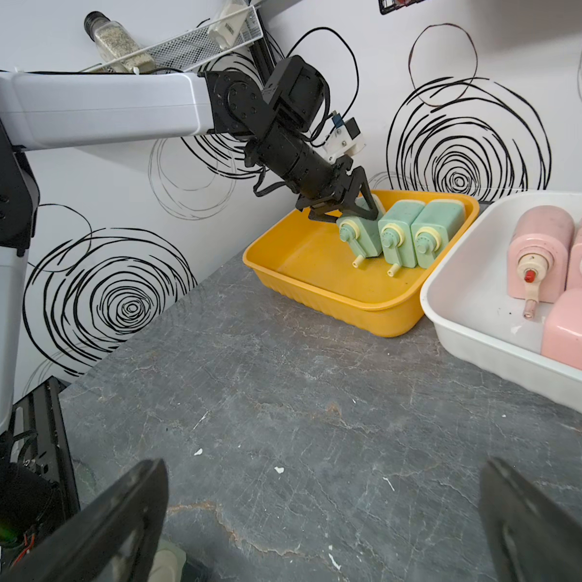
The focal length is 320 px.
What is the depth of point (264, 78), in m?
0.79
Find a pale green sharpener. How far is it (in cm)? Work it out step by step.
Pixel: (397, 221)
Edges: (392, 275), (403, 200)
Apparent size = √((403 − 392)² + (275 − 200)²) = 76 px
Physical size ≈ 10.8 cm
Depth = focal length × physical size / apparent size = 320 × 10.8 / 76 = 45.5 cm
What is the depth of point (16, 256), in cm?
29.6
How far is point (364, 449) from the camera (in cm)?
32.8
